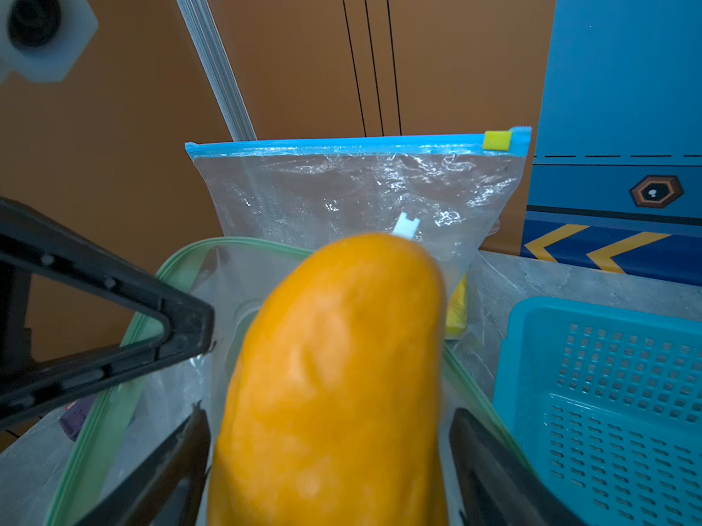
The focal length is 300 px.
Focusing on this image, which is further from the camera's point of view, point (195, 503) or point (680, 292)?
point (680, 292)

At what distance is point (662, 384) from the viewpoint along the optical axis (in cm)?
29.4

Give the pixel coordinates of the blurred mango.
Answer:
[328,341]

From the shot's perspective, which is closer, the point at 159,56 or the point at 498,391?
the point at 498,391

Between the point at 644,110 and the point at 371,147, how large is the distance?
37.2 cm

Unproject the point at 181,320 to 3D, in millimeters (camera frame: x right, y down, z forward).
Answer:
(-56, 17, 93)

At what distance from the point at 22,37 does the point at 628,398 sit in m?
0.48

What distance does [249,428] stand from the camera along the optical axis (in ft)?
0.25

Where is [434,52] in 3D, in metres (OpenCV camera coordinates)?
(0.118, -0.283, 0.429)

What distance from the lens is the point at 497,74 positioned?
0.41 metres

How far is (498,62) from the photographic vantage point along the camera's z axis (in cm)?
40.1

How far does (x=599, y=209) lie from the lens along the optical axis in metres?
0.45

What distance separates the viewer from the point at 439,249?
215mm

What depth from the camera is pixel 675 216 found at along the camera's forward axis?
40.8cm

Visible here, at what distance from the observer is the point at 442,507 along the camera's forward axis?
8.2 centimetres

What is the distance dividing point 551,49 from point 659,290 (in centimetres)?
32.5

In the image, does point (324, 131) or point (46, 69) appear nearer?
point (46, 69)

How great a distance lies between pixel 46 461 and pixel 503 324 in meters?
0.68

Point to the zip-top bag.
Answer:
(218, 282)
